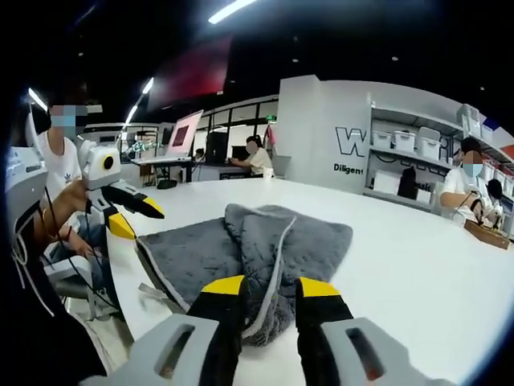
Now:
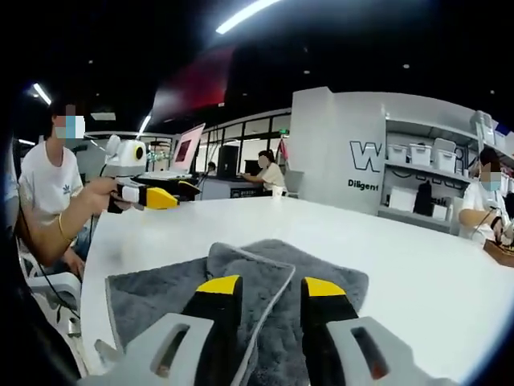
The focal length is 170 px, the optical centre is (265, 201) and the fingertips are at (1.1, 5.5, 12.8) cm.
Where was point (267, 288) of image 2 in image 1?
[275, 234]
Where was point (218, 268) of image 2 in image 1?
[237, 220]
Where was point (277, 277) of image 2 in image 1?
[283, 224]
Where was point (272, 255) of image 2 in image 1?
[274, 215]
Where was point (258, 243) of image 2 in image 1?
[261, 207]
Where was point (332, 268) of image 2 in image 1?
[325, 224]
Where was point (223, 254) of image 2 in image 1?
[238, 211]
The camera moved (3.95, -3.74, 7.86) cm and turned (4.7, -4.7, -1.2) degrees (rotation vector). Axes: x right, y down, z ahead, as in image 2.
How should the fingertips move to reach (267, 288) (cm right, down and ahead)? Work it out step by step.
Same point in image 1: (275, 234)
Lens distortion: too large to triangulate
Depth by eye: about 20.0 cm
Right of the camera: about 0.2 cm
Down from the camera: about 11.3 cm
From the fingertips = (right, down, depth) - fingertips = (0.2, 11.3, 20.0) - (1.1, 5.5, 12.8) = (-0.9, 5.8, 7.2) cm
Would the fingertips close on that exact spot? no
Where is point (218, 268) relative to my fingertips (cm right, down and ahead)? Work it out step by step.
Same point in image 1: (237, 220)
Lens distortion: too large to triangulate
Depth by eye: about 23.1 cm
Right of the camera: about -6.9 cm
Down from the camera: about 9.9 cm
From the fingertips = (right, down, depth) - fingertips = (-6.9, 9.9, 23.1) - (1.1, 5.5, 12.8) = (-8.0, 4.4, 10.3) cm
Would the fingertips close on that exact spot? no
